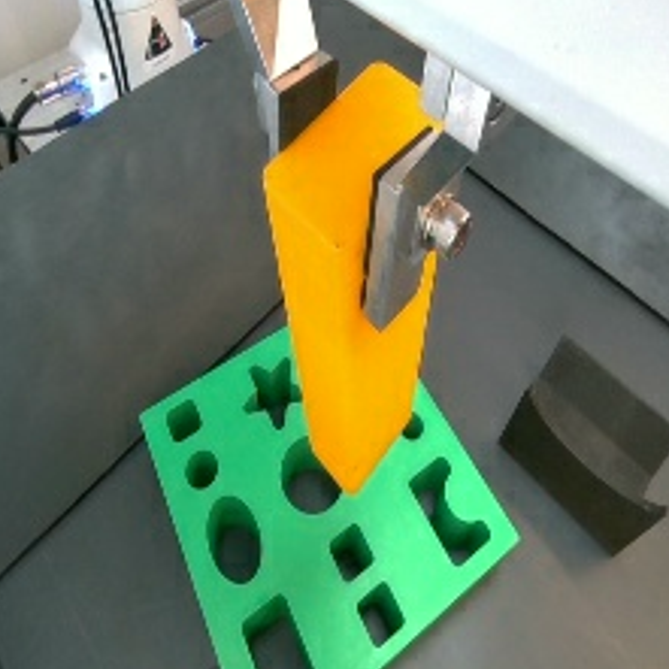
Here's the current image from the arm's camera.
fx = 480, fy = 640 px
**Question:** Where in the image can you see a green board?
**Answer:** (328, 519)

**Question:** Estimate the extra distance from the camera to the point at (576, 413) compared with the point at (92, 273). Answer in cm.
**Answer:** 7.0 cm.

